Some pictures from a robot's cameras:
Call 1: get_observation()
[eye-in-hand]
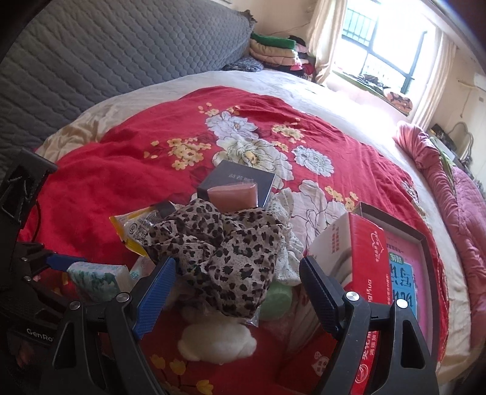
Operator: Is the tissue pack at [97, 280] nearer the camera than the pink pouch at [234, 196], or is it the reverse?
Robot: The tissue pack.
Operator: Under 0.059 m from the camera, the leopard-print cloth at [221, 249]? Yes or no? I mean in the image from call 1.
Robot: No.
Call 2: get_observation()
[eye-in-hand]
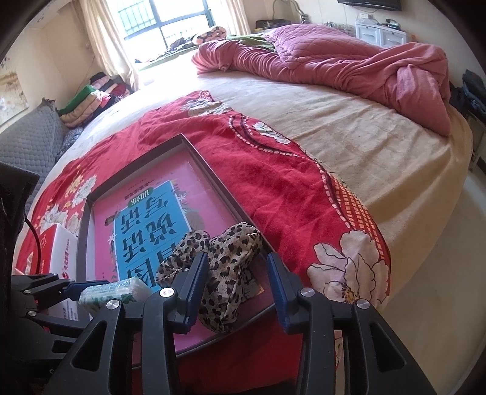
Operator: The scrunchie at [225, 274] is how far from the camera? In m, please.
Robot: Approximately 0.122 m.
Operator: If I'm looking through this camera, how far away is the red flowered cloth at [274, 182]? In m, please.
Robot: Approximately 0.219 m.
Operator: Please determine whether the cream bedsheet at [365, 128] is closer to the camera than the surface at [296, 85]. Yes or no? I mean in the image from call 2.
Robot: Yes.
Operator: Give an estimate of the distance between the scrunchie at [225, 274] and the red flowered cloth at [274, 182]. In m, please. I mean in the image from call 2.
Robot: Approximately 0.132 m.
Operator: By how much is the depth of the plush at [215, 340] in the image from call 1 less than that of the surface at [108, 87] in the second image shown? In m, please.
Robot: 1.386 m.
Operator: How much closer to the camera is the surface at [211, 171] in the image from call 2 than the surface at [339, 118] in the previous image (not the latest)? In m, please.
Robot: 0.498 m.
